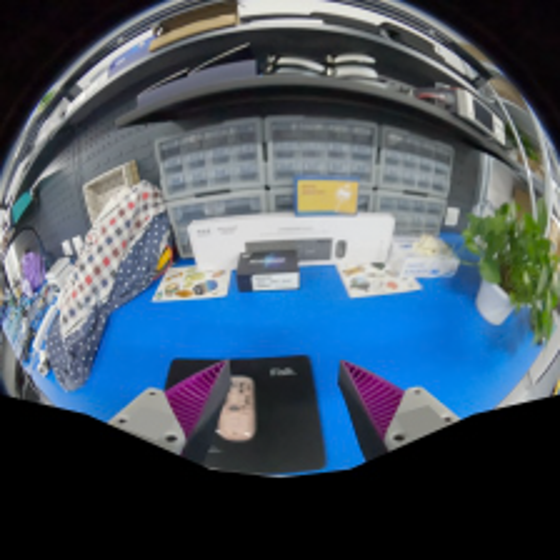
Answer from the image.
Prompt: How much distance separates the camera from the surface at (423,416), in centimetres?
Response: 6.5 cm

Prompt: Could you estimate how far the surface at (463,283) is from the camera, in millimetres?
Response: 489 mm

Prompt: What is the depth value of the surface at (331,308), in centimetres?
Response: 46.0 cm

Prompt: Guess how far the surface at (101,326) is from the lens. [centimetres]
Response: 39.9 cm

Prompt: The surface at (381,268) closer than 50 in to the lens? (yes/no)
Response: Yes

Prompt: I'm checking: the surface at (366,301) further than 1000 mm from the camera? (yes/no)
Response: No

